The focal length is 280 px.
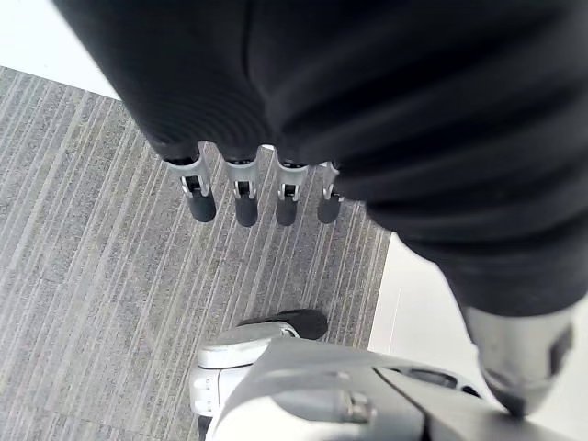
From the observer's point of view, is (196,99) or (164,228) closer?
(196,99)

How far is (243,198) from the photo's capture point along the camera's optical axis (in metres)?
0.208

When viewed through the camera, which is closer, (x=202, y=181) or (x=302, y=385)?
(x=302, y=385)

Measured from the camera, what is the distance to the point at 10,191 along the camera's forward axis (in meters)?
0.500

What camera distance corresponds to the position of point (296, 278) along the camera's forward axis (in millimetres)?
564

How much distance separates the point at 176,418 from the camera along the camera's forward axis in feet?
1.662

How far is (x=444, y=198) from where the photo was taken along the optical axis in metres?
0.062

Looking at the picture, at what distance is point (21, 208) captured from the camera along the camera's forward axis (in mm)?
501

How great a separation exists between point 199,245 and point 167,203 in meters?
0.103

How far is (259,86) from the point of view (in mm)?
65

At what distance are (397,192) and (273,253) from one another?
50.6 cm

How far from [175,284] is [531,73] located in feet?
1.870

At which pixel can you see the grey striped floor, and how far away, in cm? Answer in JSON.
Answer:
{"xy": [93, 277], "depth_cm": 50.7}

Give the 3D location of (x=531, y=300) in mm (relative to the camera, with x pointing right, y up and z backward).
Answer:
(55, -17, -67)

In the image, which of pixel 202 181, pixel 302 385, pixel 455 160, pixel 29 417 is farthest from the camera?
pixel 29 417

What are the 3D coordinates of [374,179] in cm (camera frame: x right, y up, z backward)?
(1.7, 1.2, -6.7)

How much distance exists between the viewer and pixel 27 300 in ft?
1.595

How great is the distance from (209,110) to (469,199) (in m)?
0.068
